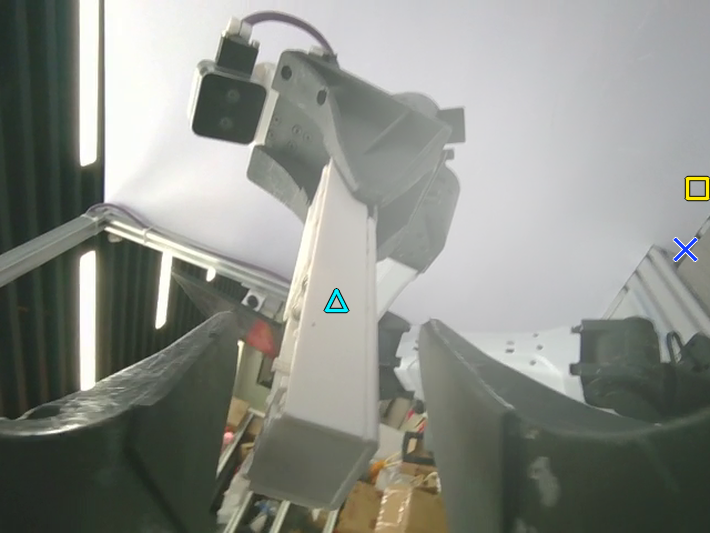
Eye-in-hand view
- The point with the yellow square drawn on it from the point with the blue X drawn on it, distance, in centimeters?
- about 9.4 cm
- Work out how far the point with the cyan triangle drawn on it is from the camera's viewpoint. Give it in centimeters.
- about 13.3 cm
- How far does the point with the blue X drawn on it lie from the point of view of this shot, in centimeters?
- about 72.1 cm
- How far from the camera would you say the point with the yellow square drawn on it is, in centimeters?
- about 68.0 cm
